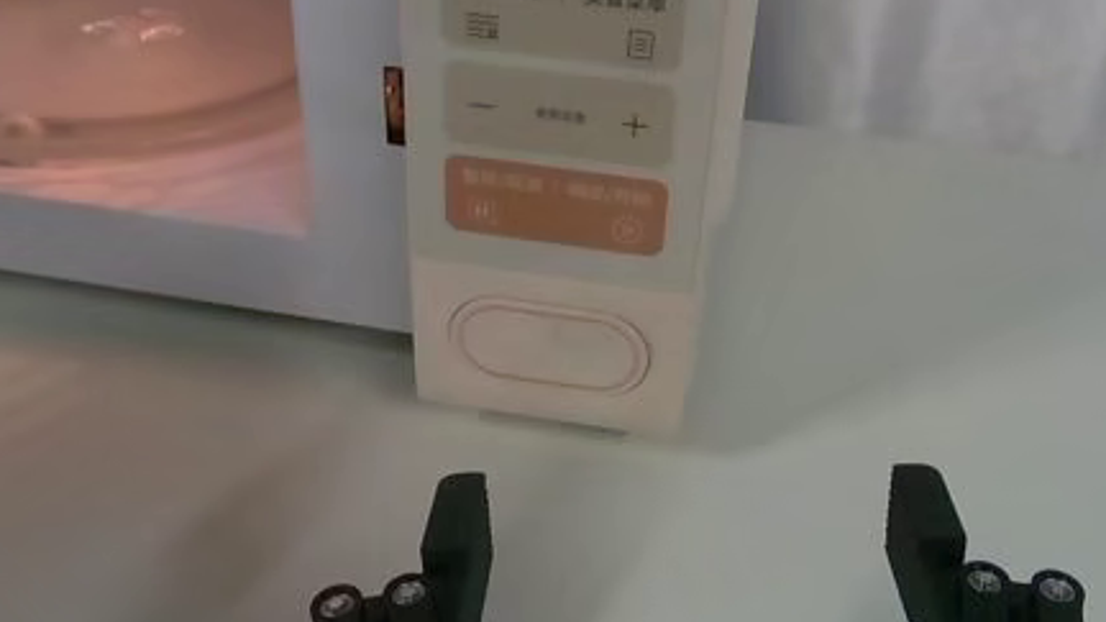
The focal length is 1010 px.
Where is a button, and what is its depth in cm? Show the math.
Position in the image: (536, 344)
Edges: (452, 331), (648, 359)
Size in the image = sqrt((648 - 452)^2 + (359 - 331)^2) = 198 px
True size: about 5.6 cm
Depth = focal length * true size / size in the image = 1010 * 5.6 / 198 = 28.6 cm
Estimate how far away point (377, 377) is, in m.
0.33
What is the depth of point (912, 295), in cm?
38.9
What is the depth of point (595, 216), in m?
0.26
